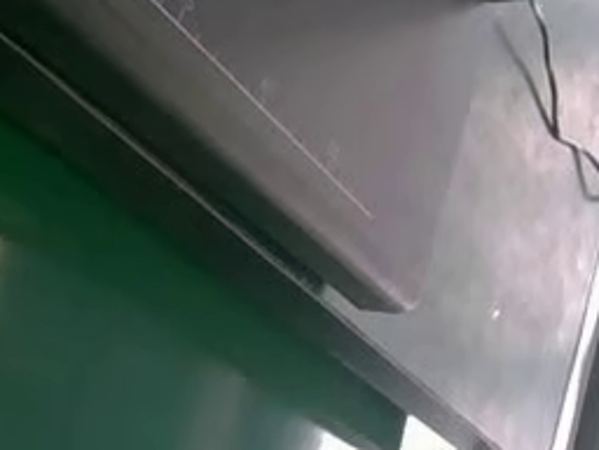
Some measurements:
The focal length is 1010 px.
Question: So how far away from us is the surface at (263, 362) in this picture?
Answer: about 46.3 centimetres

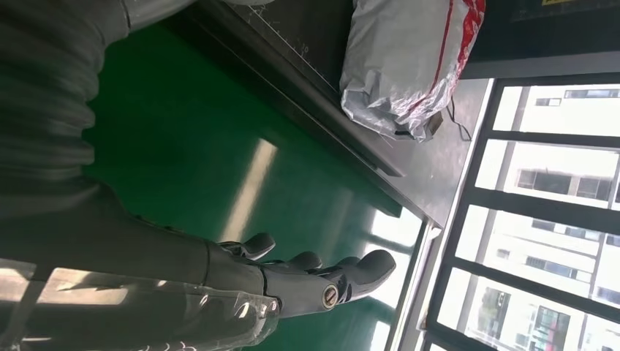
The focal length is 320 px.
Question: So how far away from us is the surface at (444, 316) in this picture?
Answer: about 176.5 centimetres

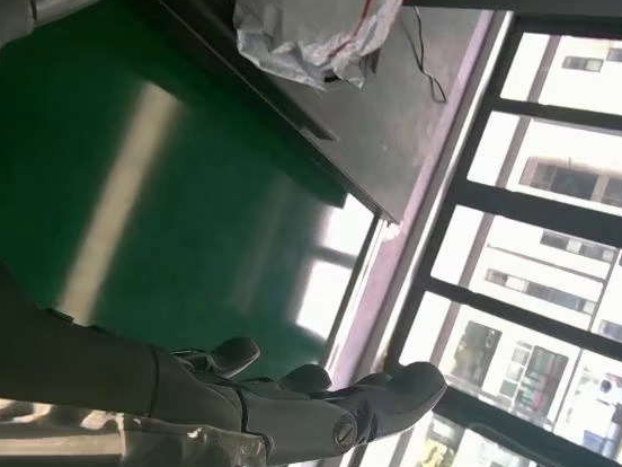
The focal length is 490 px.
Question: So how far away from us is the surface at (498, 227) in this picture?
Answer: about 196.9 centimetres

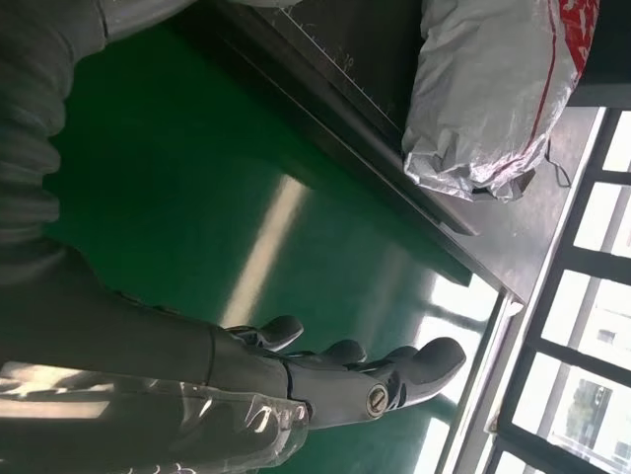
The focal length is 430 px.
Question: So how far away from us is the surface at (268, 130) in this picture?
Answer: about 31.2 centimetres

